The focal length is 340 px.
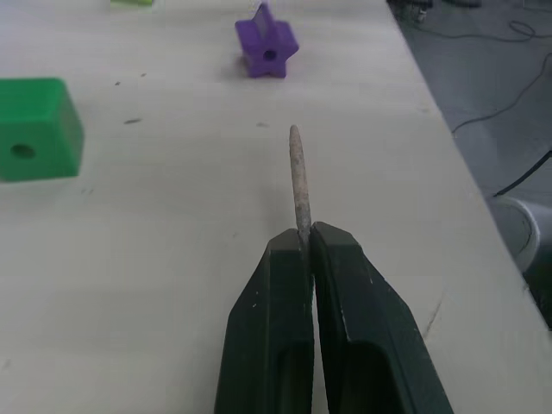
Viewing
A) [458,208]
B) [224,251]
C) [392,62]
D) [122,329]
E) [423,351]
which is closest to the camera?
[423,351]

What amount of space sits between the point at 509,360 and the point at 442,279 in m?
0.031

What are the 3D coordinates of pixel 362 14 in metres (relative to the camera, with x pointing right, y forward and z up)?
(0.071, 0.281, 0.160)

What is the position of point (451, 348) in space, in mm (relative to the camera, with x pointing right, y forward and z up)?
(55, 107, -45)

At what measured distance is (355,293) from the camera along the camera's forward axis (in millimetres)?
68

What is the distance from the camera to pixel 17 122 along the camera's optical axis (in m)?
0.116

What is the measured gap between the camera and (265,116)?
0.177 m

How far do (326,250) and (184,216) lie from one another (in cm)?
6.9

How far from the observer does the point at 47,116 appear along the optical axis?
0.119 metres

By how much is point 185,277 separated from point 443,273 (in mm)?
93

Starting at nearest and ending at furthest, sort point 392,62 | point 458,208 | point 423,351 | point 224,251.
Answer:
point 423,351, point 224,251, point 458,208, point 392,62

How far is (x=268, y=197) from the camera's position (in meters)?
0.140

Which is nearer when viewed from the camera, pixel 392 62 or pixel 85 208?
pixel 85 208

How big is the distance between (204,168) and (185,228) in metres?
0.033

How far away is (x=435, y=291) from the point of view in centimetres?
11.9

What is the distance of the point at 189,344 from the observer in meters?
0.100

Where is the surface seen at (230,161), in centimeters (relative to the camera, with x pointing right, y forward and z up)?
(-2.1, 15.2, 2.0)

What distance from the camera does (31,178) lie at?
13.3 centimetres

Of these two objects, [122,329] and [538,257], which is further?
[538,257]

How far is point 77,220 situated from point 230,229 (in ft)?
0.187

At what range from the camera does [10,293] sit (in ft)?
0.345

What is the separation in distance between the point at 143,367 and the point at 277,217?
6.8 cm

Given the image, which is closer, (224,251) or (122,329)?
(122,329)
